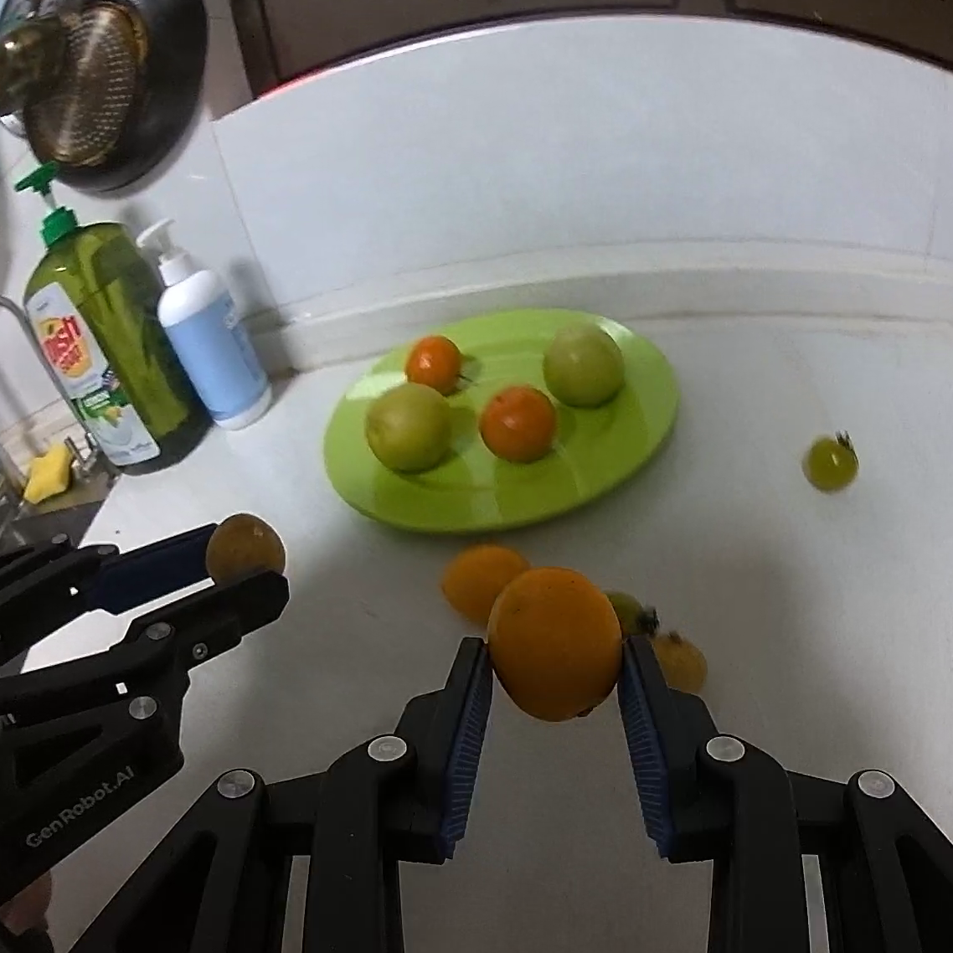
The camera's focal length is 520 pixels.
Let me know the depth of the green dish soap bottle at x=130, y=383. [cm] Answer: Around 28.9 centimeters
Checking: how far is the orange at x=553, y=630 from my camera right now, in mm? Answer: Around 107 millimeters
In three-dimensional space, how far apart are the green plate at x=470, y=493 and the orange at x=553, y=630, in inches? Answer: Around 6.4 inches
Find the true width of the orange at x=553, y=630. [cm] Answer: Around 2.9 centimeters
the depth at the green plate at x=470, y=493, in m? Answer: Around 0.261 meters
